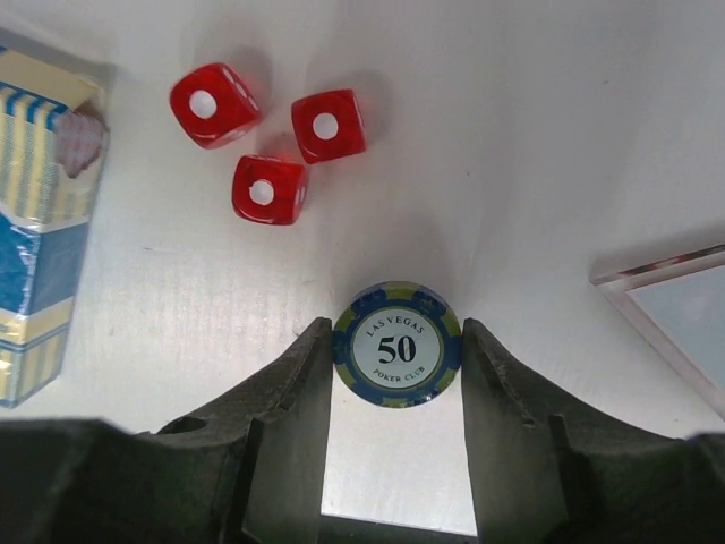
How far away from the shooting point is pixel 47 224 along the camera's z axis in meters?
0.142

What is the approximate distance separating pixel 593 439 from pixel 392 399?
9.2cm

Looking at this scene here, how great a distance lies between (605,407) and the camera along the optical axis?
0.541 ft

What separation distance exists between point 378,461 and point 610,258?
4.22 inches

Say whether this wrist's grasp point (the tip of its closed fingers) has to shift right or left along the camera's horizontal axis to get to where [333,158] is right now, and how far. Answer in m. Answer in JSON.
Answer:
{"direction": "left", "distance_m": 0.019}

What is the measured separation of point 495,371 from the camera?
98 mm

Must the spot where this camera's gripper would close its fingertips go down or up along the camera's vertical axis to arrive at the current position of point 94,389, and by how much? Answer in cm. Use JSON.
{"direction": "down", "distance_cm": 2.4}

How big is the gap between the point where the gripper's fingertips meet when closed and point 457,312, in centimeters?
2.3

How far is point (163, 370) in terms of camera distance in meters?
0.174

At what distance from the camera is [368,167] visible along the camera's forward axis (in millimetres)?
150

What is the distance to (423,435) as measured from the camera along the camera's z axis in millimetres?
173

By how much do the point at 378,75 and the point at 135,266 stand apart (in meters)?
0.099

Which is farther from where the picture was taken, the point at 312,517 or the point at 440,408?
the point at 440,408

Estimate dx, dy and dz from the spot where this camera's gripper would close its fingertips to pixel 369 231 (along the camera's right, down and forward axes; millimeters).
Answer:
(-9, -30, 6)

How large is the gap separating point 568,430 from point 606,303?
0.102 meters

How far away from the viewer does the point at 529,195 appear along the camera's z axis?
0.148 m

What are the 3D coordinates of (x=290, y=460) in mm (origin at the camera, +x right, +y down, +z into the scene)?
(-11, 30, 78)

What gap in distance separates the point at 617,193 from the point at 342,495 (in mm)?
143

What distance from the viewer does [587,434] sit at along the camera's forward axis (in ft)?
0.211

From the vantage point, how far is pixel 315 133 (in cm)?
13.2

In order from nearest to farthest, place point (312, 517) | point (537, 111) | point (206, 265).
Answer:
point (312, 517) < point (537, 111) < point (206, 265)

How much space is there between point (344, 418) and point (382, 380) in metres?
0.034

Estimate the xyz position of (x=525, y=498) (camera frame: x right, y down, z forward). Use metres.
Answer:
(0.022, 0.031, 0.064)

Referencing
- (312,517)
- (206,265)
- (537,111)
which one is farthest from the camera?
(206,265)

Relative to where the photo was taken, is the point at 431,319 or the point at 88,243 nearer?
the point at 431,319

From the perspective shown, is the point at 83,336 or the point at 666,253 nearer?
the point at 666,253

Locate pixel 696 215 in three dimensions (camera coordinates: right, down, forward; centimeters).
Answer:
(10.6, -1.8, 14.5)
